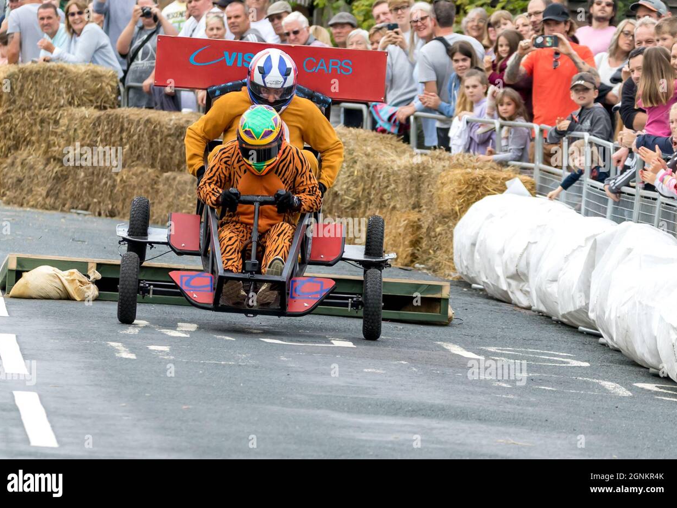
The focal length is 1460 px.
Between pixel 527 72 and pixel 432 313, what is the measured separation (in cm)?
451

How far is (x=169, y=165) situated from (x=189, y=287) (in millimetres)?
10124

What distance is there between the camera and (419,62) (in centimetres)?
1727

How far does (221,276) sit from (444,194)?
616 centimetres

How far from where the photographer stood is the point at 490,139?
645 inches

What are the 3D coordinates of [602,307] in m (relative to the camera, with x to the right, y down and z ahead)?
(2.00, 0.40, 11.03)

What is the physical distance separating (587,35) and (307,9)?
43.6 ft

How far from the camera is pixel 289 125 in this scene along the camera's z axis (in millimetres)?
11398

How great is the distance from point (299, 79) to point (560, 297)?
2.87 meters

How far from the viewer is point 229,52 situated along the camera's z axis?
12022 mm

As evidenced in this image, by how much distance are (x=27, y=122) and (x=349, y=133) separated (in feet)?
19.0

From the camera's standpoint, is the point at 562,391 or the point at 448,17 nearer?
the point at 562,391

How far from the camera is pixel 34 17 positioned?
71.1ft

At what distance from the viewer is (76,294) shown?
38.2 feet

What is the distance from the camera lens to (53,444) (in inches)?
246

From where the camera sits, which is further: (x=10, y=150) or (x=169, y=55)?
(x=10, y=150)

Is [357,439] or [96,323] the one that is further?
[96,323]

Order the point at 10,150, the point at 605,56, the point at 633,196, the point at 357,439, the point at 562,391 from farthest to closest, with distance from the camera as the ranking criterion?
the point at 10,150, the point at 605,56, the point at 633,196, the point at 562,391, the point at 357,439

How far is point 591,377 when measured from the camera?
9714 mm

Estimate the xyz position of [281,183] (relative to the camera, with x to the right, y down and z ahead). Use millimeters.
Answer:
(-427, -523, 10835)

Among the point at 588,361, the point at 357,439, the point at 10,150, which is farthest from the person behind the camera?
the point at 10,150

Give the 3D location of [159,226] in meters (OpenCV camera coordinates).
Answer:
(-2.40, -0.36, 19.54)

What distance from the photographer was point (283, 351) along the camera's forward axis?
32.0 ft
